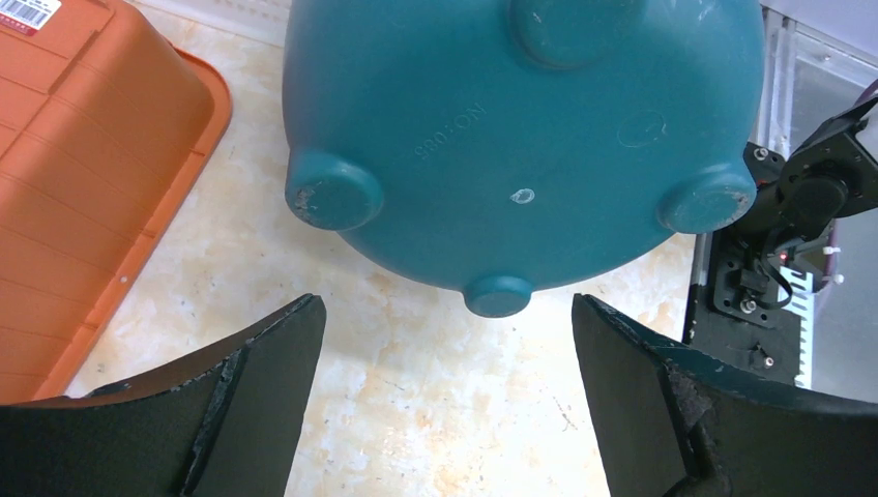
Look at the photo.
**Which direction, right or left, would a robot push the orange bin at (x=117, y=106) to get it to the smooth teal container at (x=520, y=129)?**
right

**Would the gripper's fingertips stop short of the orange bin at (x=117, y=106) on a forward move of 250 mm? Write 1 for yes and 0 for no.**
0

**Against the smooth teal container at (x=520, y=129) as a reference, what is the depth of the orange bin at (x=117, y=106) relative to the camera? Answer farther or closer.**
farther

